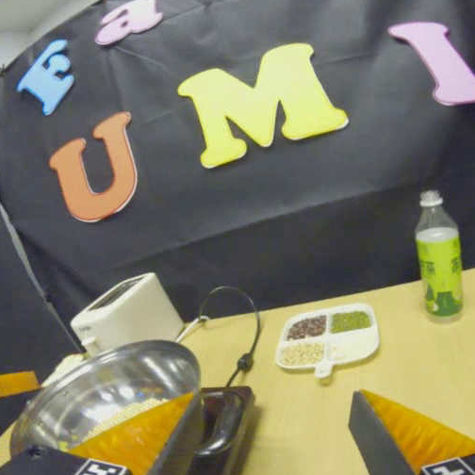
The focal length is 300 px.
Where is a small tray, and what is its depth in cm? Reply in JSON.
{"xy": [346, 347], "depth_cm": 43.1}
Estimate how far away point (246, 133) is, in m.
0.63
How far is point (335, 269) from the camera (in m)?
0.70
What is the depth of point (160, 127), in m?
0.65
